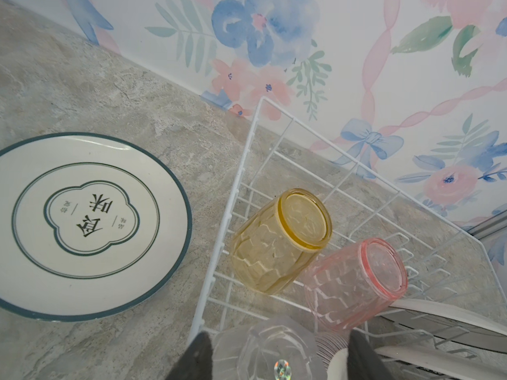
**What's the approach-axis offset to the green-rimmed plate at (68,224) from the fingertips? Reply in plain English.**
I'd say 0.151 m.

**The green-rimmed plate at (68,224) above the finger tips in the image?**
Yes.

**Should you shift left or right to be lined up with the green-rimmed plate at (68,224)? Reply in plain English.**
Left, judging by the image.

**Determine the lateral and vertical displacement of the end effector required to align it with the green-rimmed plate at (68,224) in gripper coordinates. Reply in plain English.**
Move the gripper 0.188 m left and 0.053 m down.

